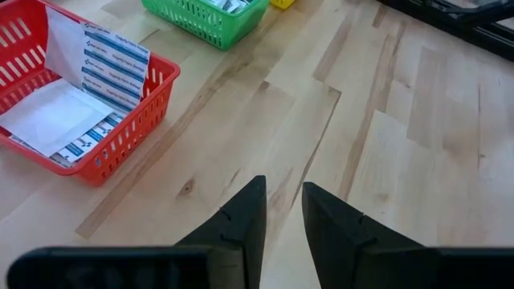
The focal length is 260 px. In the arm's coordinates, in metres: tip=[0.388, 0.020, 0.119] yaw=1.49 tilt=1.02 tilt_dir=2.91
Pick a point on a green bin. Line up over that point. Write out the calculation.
Green bin: at (218, 26)
Spot straight below the gripper: (238, 257)
Gap right in the picture ~ -0.042 m
Gap up in the picture ~ 0.224 m
Picture right, in the arm's axes = (cos(yaw), sin(yaw)) = (cos(1.49), sin(1.49)) = (0.081, 0.997)
Picture up, in the arm's axes = (-sin(yaw), cos(yaw)) = (-0.997, 0.081)
Move = gap right * picture right + gap up * picture up = -0.042 * (0.081, 0.997) + 0.224 * (-0.997, 0.081) = (-0.227, -0.024) m
Goal = tip + move = (0.388, 0.020) + (-0.227, -0.024) = (0.161, -0.004) m
Length of the move = sqrt((-0.227)**2 + (-0.024)**2) = 0.228 m
Lined up already (within 0.02 m)? 0.228 >= 0.02, so no
